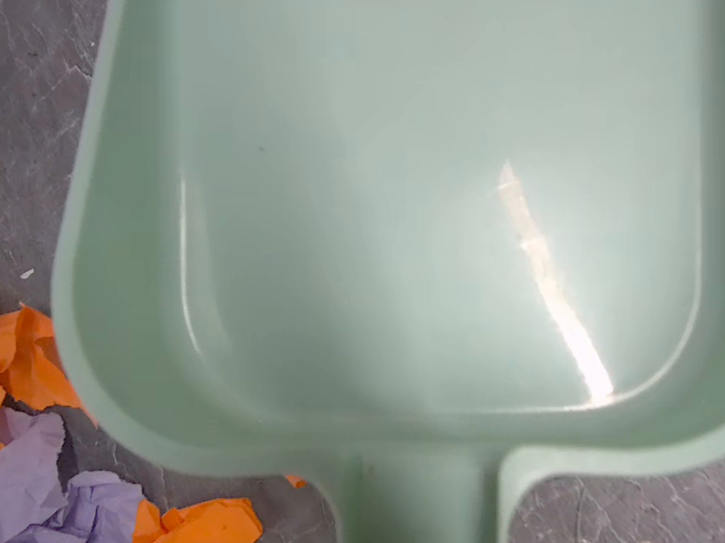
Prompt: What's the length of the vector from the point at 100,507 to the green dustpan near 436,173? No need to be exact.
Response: Roughly 22 centimetres

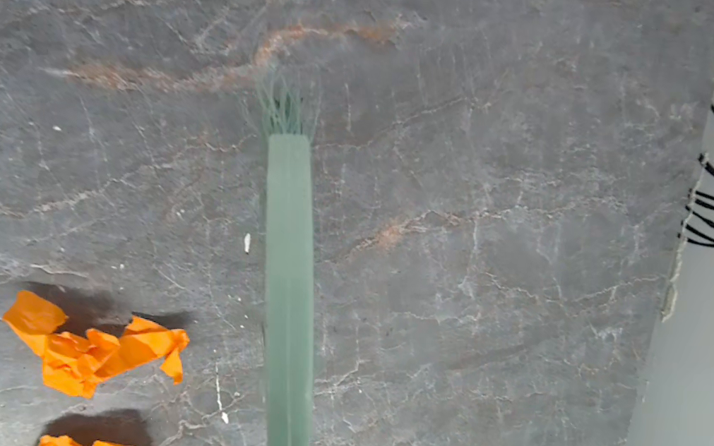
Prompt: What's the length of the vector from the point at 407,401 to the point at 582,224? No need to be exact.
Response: Roughly 17 centimetres

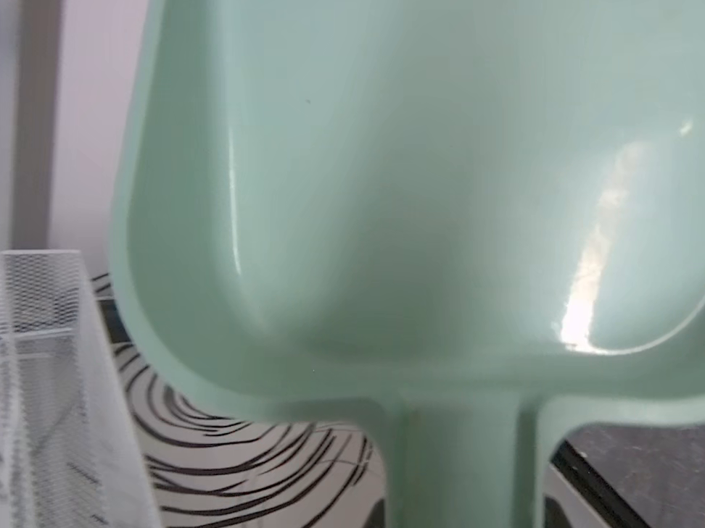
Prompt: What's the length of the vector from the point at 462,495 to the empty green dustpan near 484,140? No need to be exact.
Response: Roughly 7 centimetres

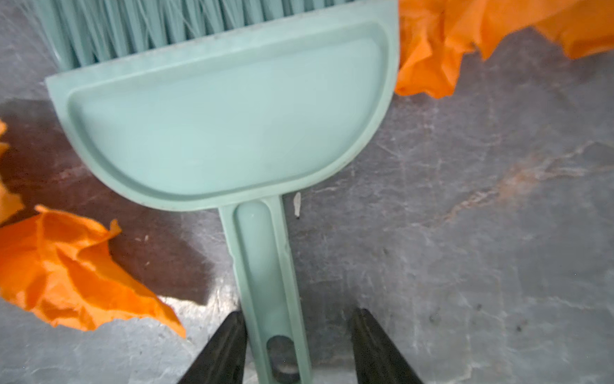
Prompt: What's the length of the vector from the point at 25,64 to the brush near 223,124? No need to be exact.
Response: Roughly 8 centimetres

